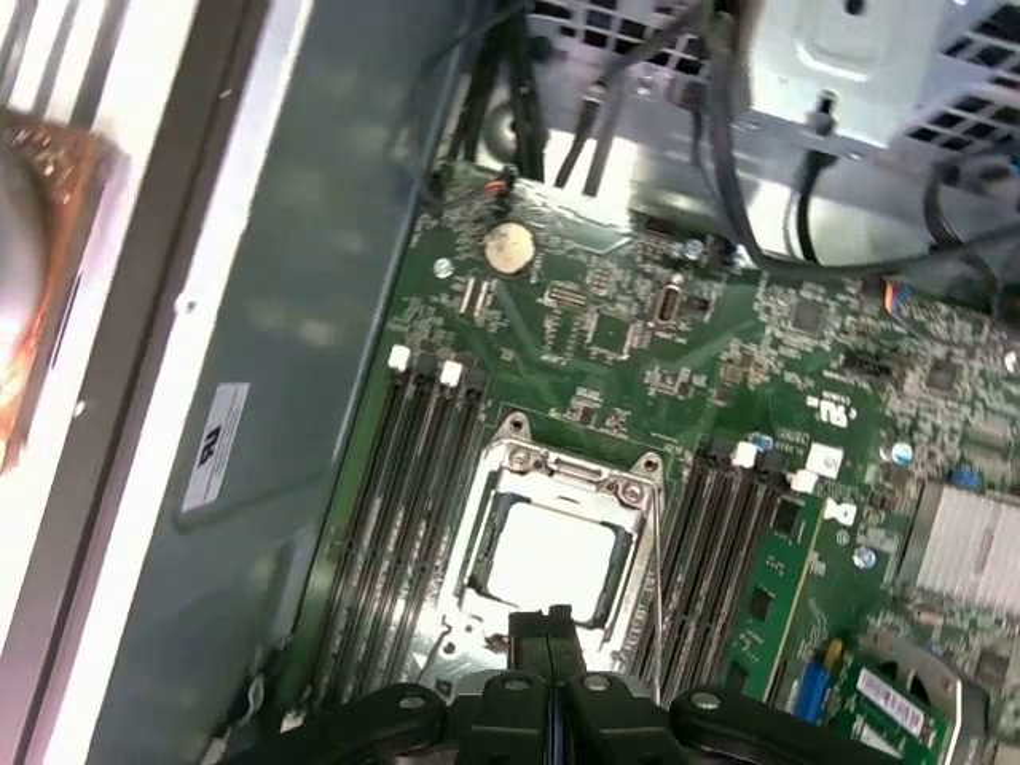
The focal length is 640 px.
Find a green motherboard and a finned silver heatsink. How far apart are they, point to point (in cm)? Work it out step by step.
Green motherboard: at (799, 413), depth ≈ 25.2 cm
Finned silver heatsink: at (961, 558), depth ≈ 24.0 cm
Gap across the image ≈ 7.9 cm
Depth gap = 25.2 - 24.0 = 1.2 cm
Total distance = √(gap across the image² + depth gap²) = √(7.9² + 1.2²) = 8.0 cm
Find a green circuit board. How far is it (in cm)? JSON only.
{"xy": [635, 343], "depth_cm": 25.4}
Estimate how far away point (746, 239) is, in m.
0.224
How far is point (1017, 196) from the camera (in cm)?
26.6
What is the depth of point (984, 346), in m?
0.251
